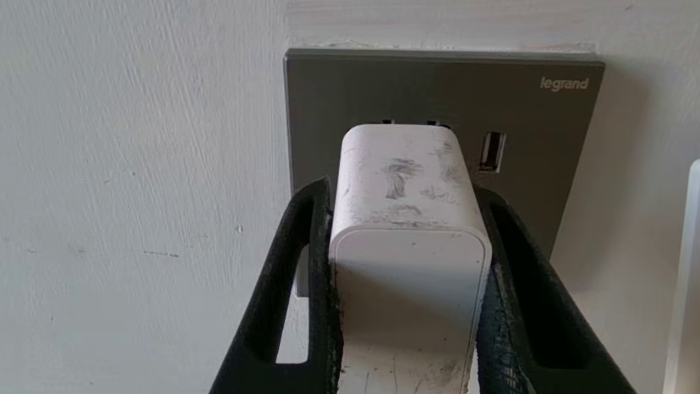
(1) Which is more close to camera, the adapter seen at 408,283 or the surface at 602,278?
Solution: the adapter seen at 408,283
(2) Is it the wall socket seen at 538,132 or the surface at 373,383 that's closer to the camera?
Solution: the surface at 373,383
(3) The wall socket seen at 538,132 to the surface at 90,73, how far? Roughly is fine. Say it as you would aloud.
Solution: thirteen centimetres
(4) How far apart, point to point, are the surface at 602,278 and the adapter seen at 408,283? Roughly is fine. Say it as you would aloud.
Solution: thirteen centimetres
